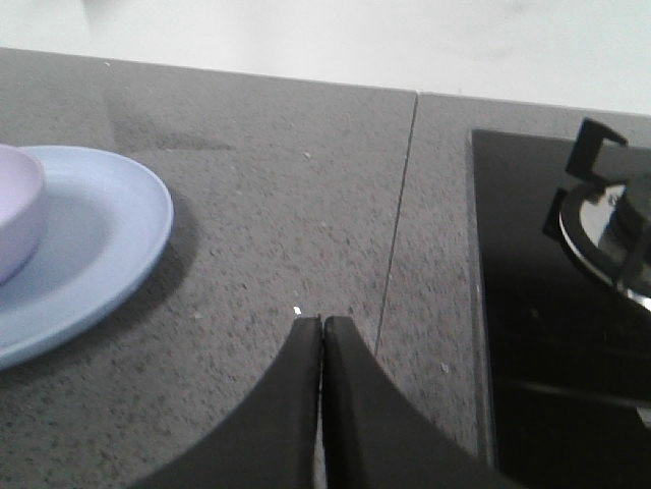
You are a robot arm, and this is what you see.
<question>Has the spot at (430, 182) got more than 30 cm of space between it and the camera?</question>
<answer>Yes.</answer>
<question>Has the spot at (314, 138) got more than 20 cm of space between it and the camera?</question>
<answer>Yes.</answer>
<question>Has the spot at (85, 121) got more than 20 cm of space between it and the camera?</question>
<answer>Yes.</answer>
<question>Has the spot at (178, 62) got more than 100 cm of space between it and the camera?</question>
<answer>No.</answer>
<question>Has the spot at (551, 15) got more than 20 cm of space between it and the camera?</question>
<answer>Yes.</answer>
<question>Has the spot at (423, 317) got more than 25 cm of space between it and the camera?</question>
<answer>Yes.</answer>
